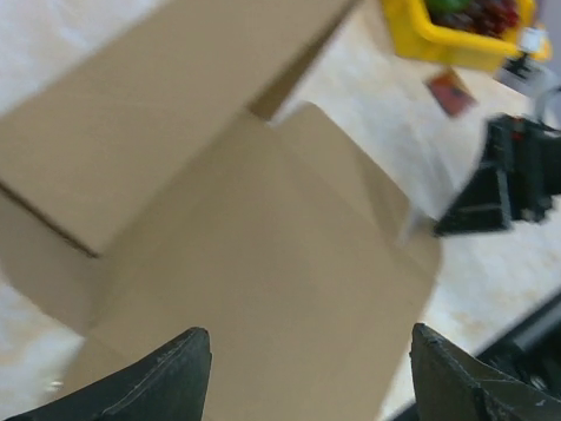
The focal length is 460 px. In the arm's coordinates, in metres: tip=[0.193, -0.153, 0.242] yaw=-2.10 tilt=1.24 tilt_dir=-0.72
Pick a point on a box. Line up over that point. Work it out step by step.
Box: at (143, 203)
Going straight down, the gripper lands at: (164, 388)
Offset right in the image: about -0.050 m
Offset up in the image: about 0.059 m
Image right, in the arm's axes = (cos(yaw), sin(yaw)) = (cos(-2.10), sin(-2.10)) = (-0.505, -0.863)
Image up, in the arm's axes = (-sin(yaw), cos(yaw)) = (0.863, -0.505)
Move = offset right * image right + offset up * image up = -0.050 * (-0.505, -0.863) + 0.059 * (0.863, -0.505) = (0.076, 0.013) m
New position = tip + move = (0.193, -0.153) + (0.076, 0.013) = (0.269, -0.140) m
Distance to move = sqrt(0.076^2 + 0.013^2) = 0.077 m
Lined up to begin with (within 0.02 m)? 0.077 >= 0.02, so no
